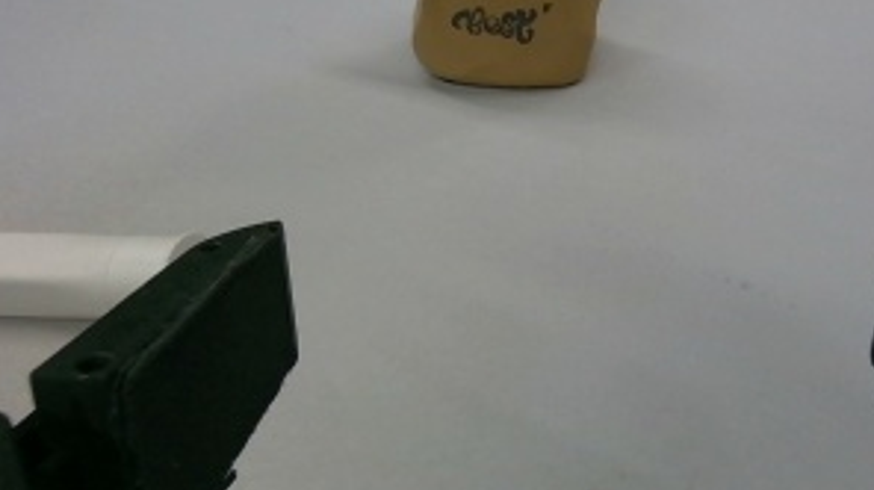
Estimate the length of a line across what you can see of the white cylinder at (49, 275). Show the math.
Physical size ≈ 2.4 cm
Endpoints: (49, 317), (50, 235)
Size in pixels = √((50 - 49)² + (317 - 235)²) = 82 px
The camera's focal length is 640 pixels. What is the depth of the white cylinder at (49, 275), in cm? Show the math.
Distance from the camera = focal length × physical size / size in pixels = 640 × 2.4 / 82 = 18.7 cm
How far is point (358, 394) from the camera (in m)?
0.17
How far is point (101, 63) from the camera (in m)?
0.30
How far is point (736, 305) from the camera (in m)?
0.18
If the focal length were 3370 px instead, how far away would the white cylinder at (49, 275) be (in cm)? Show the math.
Distance from the camera = focal length × physical size / size in pixels = 3370 × 2.4 / 82 = 98.6 cm
